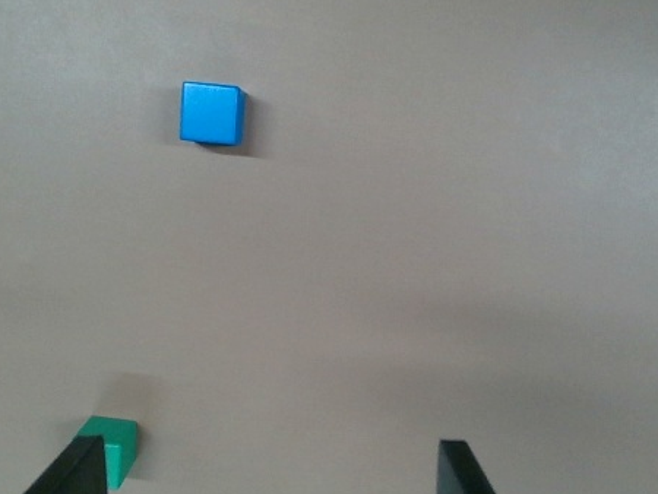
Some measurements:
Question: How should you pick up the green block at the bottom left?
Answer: Line up your open fingers on either side of the green block without bumping it, then close them gently on its opposite flat faces.

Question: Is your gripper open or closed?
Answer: Your gripper is open, with its two dark fingers spread well apart.

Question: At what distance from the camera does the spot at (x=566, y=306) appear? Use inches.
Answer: ~22.5 inches

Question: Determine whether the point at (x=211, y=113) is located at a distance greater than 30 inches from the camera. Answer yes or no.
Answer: No

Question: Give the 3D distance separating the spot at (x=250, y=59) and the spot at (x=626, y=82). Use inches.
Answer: ~13.9 inches

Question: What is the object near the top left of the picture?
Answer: It is a blue cube-shaped block.

